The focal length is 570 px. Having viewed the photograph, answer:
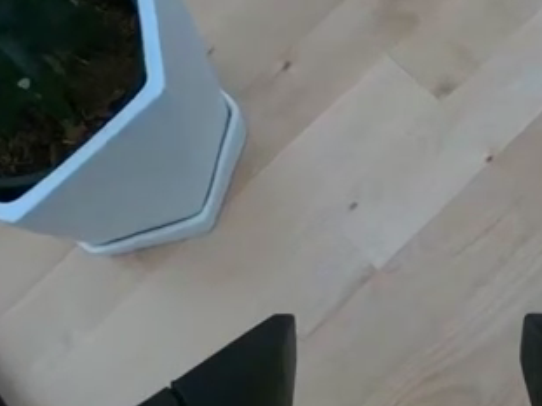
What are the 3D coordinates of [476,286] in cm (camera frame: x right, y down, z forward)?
(11.5, 4.7, 30.0)

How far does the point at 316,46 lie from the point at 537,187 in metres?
0.162

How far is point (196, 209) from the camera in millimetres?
329

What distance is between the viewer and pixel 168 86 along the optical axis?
8.71 inches

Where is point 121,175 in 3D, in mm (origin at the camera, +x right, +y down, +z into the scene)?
(-60, -11, 246)

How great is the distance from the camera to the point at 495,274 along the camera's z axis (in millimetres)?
299

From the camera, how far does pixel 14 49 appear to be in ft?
0.701

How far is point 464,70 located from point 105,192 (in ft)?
0.716

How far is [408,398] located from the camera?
29.4cm

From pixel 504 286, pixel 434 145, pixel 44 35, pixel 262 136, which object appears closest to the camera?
pixel 44 35

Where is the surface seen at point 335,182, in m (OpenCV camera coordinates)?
(0.039, -0.012, 0.336)

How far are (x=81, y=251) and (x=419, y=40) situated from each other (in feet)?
0.801

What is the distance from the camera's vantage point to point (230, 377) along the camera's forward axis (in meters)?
0.077

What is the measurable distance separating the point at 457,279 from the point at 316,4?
19.7 centimetres

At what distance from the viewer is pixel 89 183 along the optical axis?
0.233 m

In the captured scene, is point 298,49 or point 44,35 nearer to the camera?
point 44,35

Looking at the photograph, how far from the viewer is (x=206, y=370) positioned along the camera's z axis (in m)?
0.081

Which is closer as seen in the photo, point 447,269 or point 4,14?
point 4,14

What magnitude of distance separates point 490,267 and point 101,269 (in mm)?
230

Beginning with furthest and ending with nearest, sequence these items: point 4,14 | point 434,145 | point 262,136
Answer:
point 262,136
point 434,145
point 4,14

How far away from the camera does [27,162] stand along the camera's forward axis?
244mm

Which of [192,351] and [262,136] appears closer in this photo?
[192,351]

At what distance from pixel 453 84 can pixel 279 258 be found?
0.487ft
